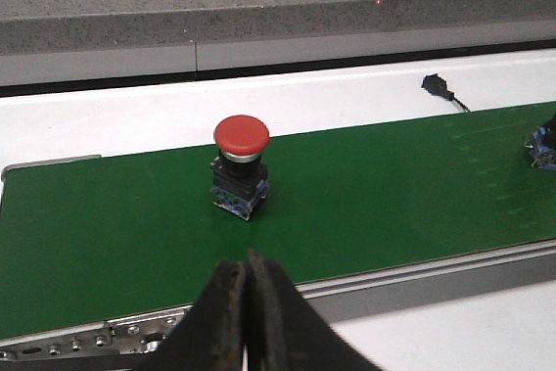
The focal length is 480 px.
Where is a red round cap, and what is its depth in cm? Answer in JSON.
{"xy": [241, 135], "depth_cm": 31.8}
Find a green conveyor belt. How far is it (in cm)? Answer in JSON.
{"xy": [107, 238], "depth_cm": 35.5}
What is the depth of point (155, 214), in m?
0.370
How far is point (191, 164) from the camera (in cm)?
40.6
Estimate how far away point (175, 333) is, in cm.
8.2
